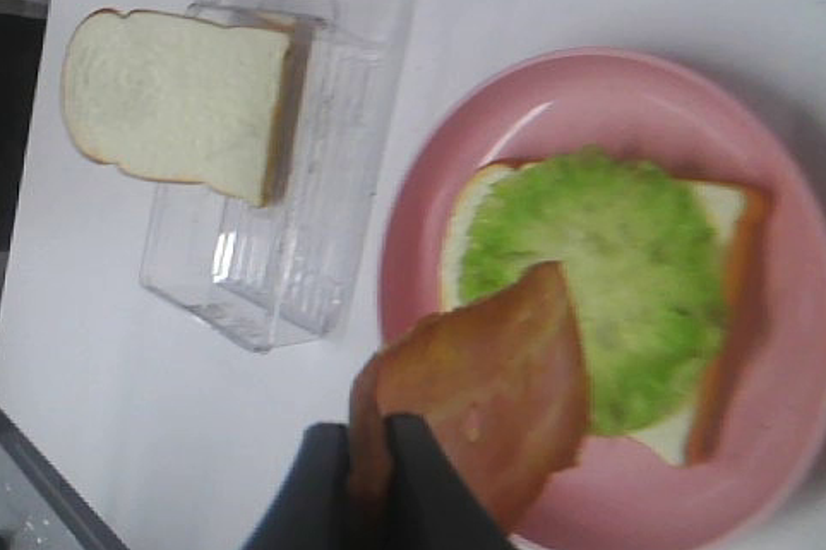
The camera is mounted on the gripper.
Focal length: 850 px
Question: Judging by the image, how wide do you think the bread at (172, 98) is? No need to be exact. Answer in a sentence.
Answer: The width across the bread at (172, 98) works out to 13 cm.

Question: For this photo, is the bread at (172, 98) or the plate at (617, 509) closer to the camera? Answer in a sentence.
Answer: Measured from the camera, the closer of the bread at (172, 98) and the plate at (617, 509) is the plate.

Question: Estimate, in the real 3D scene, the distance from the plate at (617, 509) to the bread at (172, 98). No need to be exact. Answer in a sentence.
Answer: Between the plate at (617, 509) and the bread at (172, 98), the distance is 33 cm.

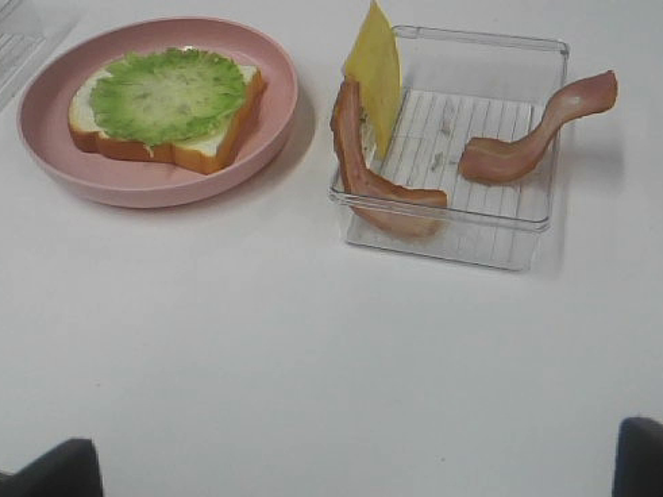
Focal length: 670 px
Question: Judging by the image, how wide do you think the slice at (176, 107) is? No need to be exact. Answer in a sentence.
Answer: The width across the slice at (176, 107) works out to 13 cm.

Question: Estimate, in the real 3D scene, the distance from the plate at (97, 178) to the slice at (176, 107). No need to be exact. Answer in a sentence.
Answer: Between the plate at (97, 178) and the slice at (176, 107), the distance is 7 cm.

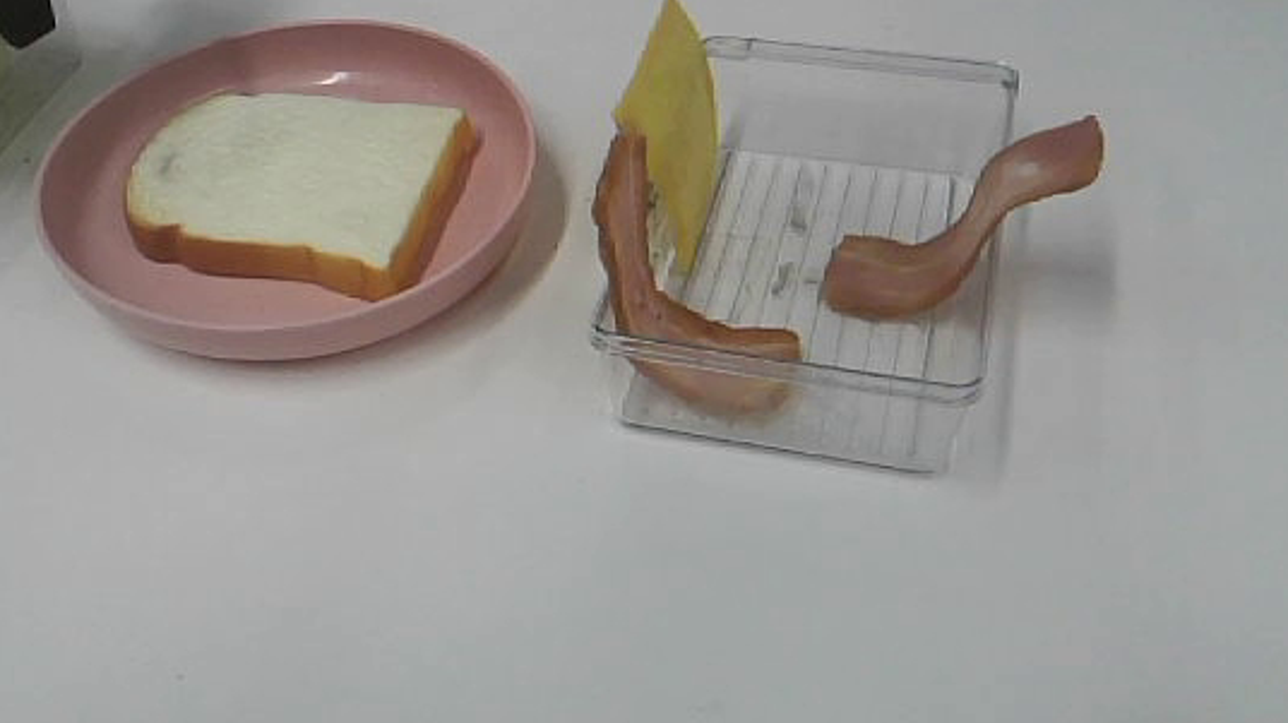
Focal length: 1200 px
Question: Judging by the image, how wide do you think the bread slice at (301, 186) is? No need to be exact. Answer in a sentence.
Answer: The width across the bread slice at (301, 186) works out to 13 cm.

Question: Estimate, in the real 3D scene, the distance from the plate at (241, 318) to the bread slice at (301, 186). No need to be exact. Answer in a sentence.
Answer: Between the plate at (241, 318) and the bread slice at (301, 186), the distance is 6 cm.

